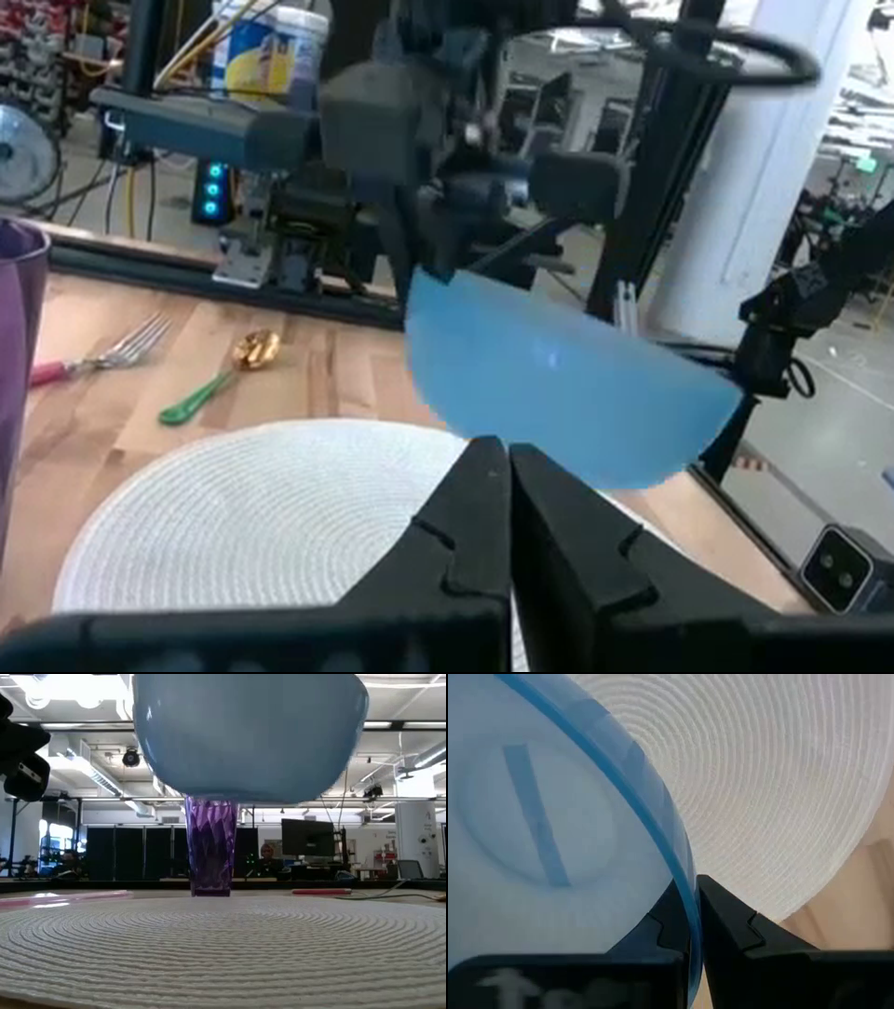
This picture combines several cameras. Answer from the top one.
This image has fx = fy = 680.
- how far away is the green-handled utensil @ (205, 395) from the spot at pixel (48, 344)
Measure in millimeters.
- 105 millimetres
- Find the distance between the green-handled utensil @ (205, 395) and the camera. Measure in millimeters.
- 399 millimetres
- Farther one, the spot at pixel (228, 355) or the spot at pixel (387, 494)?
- the spot at pixel (228, 355)
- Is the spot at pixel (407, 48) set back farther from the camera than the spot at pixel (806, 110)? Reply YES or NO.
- NO
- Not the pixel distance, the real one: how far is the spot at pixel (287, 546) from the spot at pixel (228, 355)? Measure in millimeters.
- 183 millimetres
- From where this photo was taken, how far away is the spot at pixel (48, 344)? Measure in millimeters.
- 413 millimetres
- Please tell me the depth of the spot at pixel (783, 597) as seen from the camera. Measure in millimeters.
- 358 millimetres
